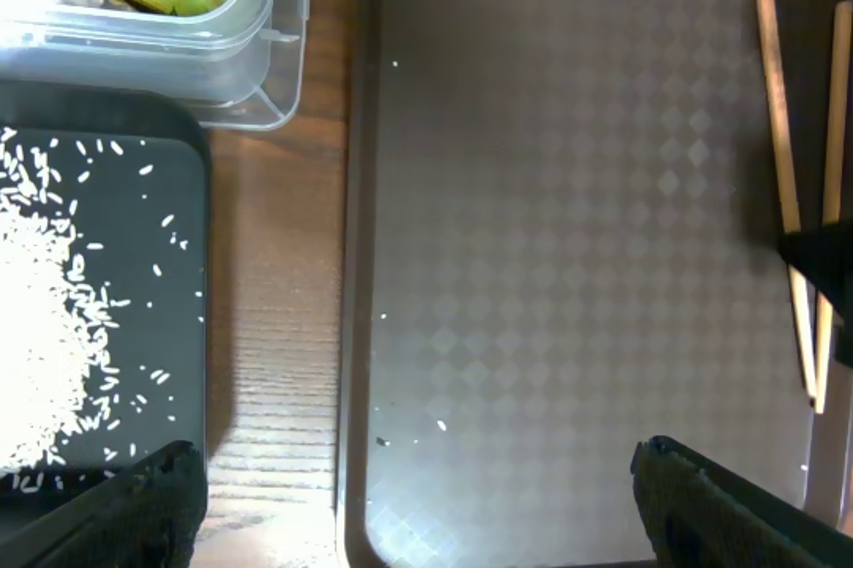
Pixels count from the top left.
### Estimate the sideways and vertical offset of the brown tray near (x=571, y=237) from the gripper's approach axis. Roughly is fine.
right: 8 centimetres / down: 3 centimetres

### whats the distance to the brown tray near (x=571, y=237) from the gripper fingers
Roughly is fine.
21 centimetres

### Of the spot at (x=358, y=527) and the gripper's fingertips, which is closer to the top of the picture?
the gripper's fingertips

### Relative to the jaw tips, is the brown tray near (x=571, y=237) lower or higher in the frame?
higher

